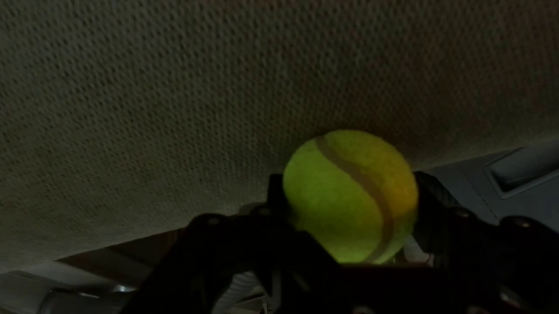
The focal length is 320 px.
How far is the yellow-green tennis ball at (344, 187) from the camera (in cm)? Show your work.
Actual size ~ 6.1 cm
Edge pixels: (297, 149), (407, 237)
Size in pixels = sqrt((407 - 297)**2 + (237 - 149)**2) = 141 px
Distance from the camera = focal length * actual size / size in pixels = 320 * 6.1 / 141 = 13.8 cm
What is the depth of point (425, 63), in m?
0.13
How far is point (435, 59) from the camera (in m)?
0.13
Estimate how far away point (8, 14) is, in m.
0.12
